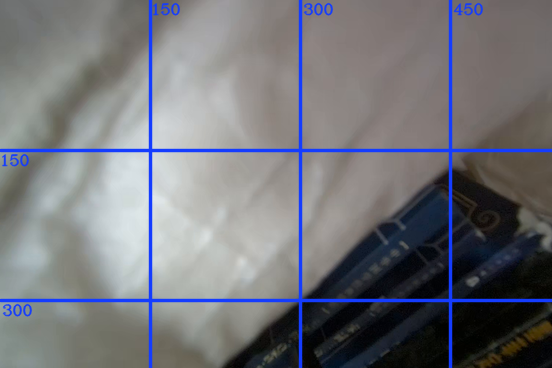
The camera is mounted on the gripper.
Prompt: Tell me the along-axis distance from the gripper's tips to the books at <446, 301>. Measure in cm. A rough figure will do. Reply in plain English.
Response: 1 cm.

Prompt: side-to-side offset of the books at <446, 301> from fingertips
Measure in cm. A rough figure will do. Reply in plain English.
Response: Probably 7 cm right.

